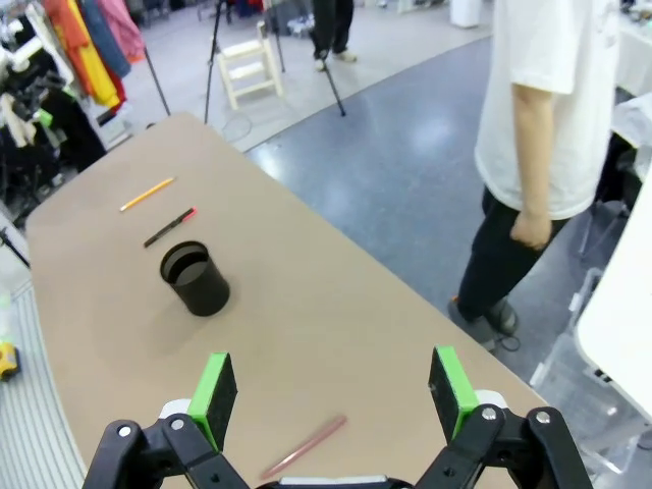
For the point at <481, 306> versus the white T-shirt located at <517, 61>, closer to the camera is the white T-shirt located at <517, 61>.
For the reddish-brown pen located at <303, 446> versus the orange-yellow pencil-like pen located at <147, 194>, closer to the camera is the reddish-brown pen.
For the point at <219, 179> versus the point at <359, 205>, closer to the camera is the point at <219, 179>.
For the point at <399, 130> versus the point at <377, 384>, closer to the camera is the point at <377, 384>.
